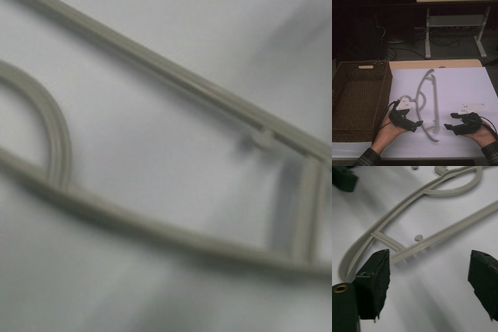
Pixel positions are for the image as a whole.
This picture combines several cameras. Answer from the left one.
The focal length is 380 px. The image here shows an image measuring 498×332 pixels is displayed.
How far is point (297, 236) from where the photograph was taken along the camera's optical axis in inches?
7.08

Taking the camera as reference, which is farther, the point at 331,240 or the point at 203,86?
the point at 203,86

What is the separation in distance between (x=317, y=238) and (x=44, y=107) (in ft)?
0.495

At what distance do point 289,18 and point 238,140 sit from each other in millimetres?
117

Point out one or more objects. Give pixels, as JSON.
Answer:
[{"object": "hanger", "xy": [157, 63]}]

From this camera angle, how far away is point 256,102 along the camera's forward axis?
0.221 meters

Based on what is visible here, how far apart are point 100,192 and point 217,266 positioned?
0.063m

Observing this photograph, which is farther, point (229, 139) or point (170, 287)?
point (229, 139)

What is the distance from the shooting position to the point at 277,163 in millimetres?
201

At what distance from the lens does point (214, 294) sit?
0.161 meters

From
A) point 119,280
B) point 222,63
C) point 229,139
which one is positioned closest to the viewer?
point 119,280

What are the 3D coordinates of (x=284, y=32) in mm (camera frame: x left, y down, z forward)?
(-78, -89, 258)

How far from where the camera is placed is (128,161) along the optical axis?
0.626ft

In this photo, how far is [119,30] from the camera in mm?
243

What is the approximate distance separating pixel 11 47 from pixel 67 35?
0.035 meters

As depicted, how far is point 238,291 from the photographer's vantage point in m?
0.164

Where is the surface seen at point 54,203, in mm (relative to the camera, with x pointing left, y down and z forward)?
(52, 18, 174)

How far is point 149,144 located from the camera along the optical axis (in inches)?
7.81
